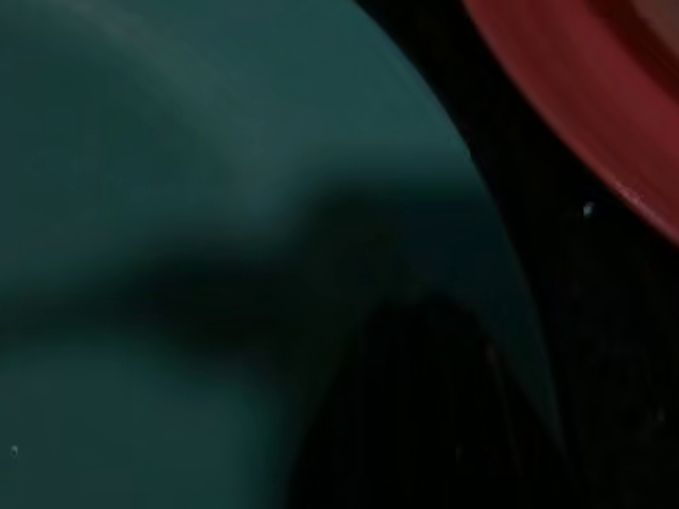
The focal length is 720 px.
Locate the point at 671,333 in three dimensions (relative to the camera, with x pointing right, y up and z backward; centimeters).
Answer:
(6.3, -1.5, -13.6)

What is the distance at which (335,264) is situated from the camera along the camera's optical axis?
108mm

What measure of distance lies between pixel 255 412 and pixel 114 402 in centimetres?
2.0

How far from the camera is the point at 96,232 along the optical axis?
109 millimetres

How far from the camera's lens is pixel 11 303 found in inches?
4.11

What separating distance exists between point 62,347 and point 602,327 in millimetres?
93

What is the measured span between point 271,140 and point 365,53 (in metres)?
0.021

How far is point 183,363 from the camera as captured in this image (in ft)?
0.340

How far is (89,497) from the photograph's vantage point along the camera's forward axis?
97 mm

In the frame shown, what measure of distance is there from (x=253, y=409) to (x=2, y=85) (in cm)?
6.8

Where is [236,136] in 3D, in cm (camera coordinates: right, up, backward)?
(-1.7, 1.9, -11.6)

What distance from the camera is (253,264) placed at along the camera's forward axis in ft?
0.358

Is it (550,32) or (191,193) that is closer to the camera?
(191,193)

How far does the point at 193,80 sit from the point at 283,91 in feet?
0.059

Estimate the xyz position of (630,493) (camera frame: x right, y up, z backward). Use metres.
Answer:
(0.050, -0.041, -0.124)

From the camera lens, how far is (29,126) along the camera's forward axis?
112 mm

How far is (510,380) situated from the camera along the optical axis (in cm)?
8.3

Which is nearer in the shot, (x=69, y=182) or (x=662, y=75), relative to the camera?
(x=69, y=182)

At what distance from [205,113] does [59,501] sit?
61 millimetres

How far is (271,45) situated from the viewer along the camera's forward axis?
0.128 m
